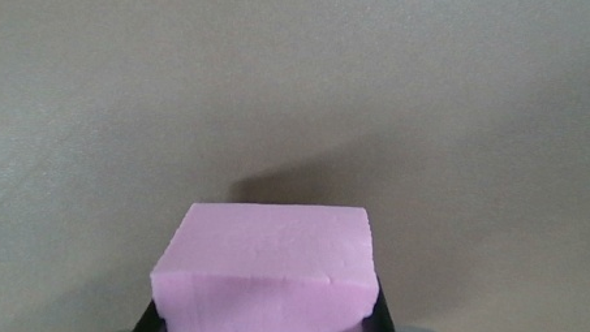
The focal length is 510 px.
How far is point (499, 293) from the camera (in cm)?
20.2
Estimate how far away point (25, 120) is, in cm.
19.8
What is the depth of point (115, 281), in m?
0.205
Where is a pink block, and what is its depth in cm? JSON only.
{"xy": [267, 289], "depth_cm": 12.5}
